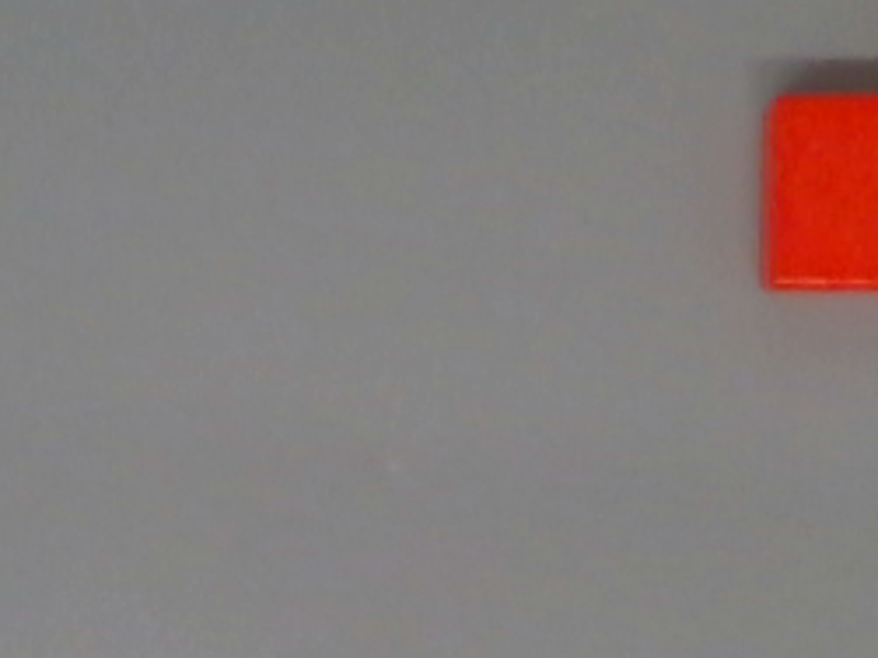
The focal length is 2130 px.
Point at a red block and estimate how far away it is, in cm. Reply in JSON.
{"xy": [865, 208], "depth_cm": 48.3}
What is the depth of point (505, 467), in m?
0.503
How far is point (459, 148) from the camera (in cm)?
50.7
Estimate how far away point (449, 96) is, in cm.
50.8
